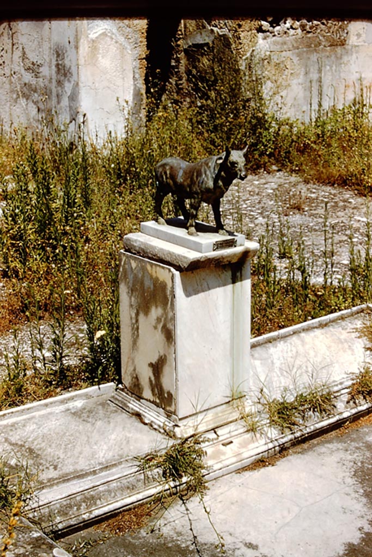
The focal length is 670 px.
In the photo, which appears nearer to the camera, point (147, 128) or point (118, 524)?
point (118, 524)

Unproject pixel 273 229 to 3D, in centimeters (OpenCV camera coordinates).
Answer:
(89, -50, 679)

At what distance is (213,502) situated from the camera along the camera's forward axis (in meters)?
3.15

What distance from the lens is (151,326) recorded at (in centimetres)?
349

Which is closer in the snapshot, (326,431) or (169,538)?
(169,538)

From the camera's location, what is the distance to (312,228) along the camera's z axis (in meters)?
6.84

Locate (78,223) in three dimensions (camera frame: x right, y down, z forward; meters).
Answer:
(-0.94, -0.48, 5.82)

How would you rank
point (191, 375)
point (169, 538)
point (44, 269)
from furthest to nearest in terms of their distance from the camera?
point (44, 269) → point (191, 375) → point (169, 538)

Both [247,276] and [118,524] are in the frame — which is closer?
[118,524]

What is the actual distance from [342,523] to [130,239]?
176cm

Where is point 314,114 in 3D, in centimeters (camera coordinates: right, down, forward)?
(178, -227, 920)

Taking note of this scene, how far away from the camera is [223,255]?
3.35m

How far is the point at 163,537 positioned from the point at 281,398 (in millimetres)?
1247

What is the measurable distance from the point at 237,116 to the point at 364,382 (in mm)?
5488

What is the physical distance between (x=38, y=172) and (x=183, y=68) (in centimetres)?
392

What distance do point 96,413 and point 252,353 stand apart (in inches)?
43.3

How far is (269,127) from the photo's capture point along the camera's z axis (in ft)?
29.0

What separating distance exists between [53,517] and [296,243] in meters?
4.09

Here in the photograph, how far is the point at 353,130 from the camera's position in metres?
8.56

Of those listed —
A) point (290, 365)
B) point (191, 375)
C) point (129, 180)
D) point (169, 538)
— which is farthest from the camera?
point (129, 180)

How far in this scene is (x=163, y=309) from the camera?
3385mm

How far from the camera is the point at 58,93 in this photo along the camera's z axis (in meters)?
7.76

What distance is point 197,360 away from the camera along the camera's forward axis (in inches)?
136
